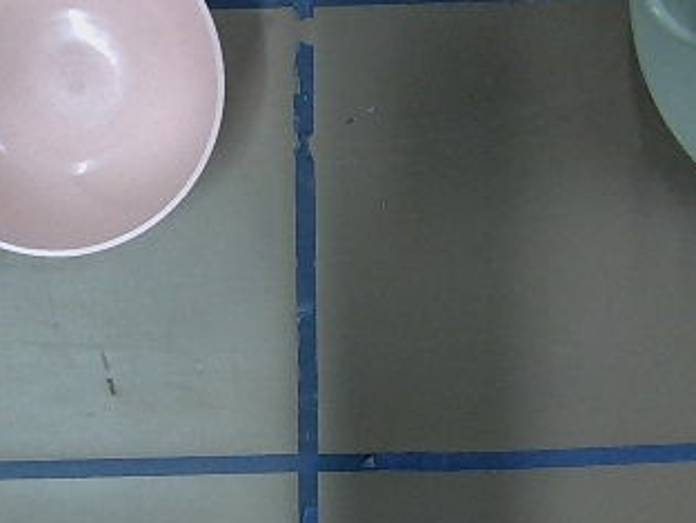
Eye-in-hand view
Tell me if the surface at column 167, row 183 is nearer to the camera than 27 centimetres. Answer yes or no.
no
depth of the surface at column 472, row 3
I need it in cm.
about 50.7 centimetres
Give the depth of the surface at column 374, row 234 relative to the camera. I need it in cm.
about 52.1 centimetres
The surface at column 617, row 359 vs the surface at column 114, row 219: how much deeper into the scene is the first? I need it in cm.
about 8.3 centimetres
Check whether the distance from the camera to the surface at column 383, row 228 is below 27 centimetres. Answer yes or no.
no
Along the viewing direction, how far away is the surface at column 574, row 512? I need it in cm.
about 55.5 centimetres
what's the real distance the surface at column 574, row 512 to the surface at column 114, row 219
I need it in cm.
about 28.7 centimetres
